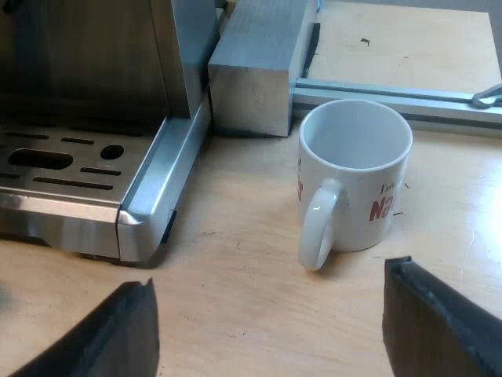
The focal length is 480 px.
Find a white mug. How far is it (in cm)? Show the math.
Location: (356, 141)
Endpoints: (355, 100), (355, 250)
Size in the image = 250 - 100 = 150 px
Real size ≈ 12.0 cm
Depth = focal length * real size / size in the image = 480 * 12.0 / 150 = 38.4 cm
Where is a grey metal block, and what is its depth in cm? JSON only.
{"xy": [256, 60], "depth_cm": 44.5}
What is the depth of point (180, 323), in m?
0.355
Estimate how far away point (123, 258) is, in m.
0.377
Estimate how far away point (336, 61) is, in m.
0.581
